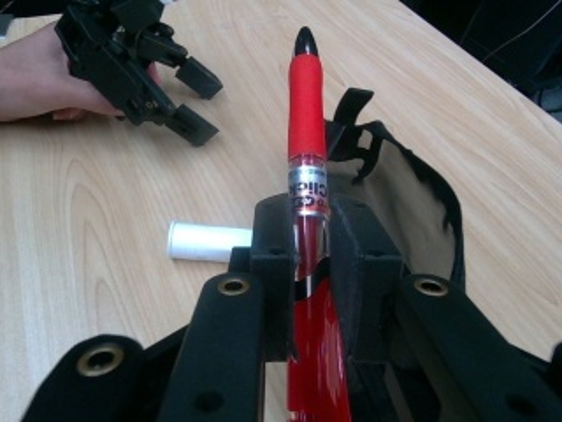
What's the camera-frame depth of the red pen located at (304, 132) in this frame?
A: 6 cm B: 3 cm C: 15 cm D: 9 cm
C
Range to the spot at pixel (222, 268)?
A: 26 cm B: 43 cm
A
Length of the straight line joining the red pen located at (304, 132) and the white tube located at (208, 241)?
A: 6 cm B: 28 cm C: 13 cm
C
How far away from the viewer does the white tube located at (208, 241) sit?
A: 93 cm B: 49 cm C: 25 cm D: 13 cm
C
